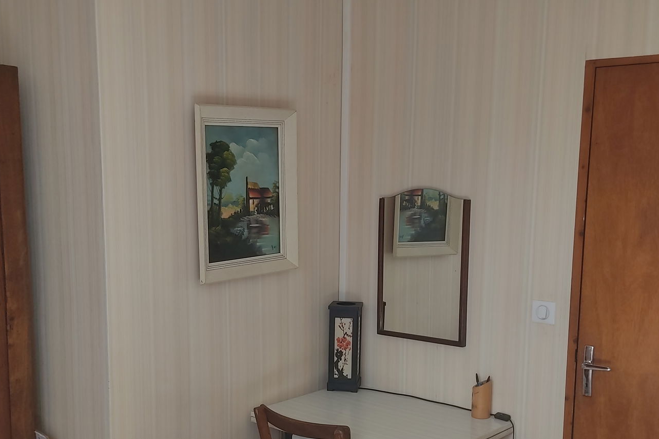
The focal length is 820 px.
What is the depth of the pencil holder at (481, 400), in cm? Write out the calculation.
Edges: (487, 378), (485, 419)
True size ~ 15.6 cm
Size in the image = sqrt((487 - 485)**2 + (419 - 378)**2) = 41 px
Distance from the camera = focal length * true size / size in the image = 820 * 15.6 / 41 = 312.0 cm
